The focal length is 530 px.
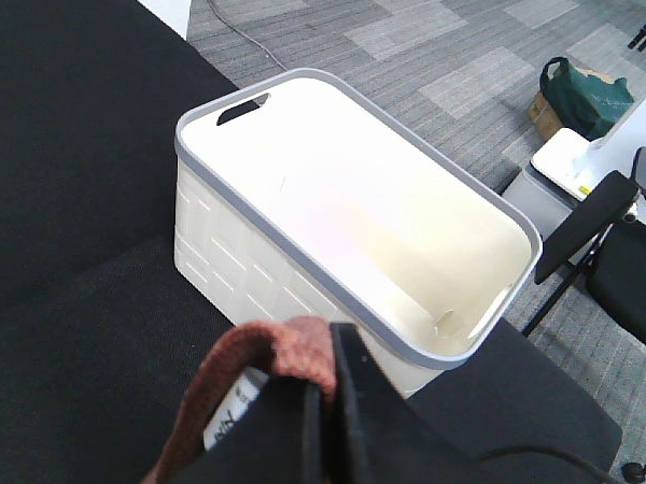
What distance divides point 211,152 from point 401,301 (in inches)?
12.81

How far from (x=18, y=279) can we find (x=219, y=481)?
624 millimetres

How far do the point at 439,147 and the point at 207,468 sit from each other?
7.764 ft

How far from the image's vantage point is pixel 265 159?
72.2 centimetres

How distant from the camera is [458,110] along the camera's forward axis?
101.40 inches

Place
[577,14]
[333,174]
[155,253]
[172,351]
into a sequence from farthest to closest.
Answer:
[577,14] > [333,174] > [155,253] > [172,351]

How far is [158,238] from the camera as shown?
68.5 cm

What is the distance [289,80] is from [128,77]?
354 mm

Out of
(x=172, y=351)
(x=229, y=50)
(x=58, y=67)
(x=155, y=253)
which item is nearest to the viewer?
(x=172, y=351)

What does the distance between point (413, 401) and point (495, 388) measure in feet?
0.403

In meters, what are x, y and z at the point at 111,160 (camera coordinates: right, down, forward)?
(-0.296, -0.114, 0.742)

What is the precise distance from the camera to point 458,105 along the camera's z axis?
8.549 feet

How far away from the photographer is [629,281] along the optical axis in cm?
137.5

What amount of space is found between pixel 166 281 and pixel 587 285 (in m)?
1.137

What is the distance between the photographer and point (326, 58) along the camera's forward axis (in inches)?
99.44

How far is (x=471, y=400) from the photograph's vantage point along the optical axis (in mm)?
675

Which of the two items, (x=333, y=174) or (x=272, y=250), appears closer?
(x=272, y=250)

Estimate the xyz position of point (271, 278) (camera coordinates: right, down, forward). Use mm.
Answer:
(-51, 36, 531)

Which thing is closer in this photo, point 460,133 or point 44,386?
point 44,386

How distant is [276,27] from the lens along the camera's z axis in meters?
2.574

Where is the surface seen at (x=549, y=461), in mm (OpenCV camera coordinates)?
(272, 264, 655)

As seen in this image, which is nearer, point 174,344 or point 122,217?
point 174,344

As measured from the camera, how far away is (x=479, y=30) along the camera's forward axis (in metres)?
3.245
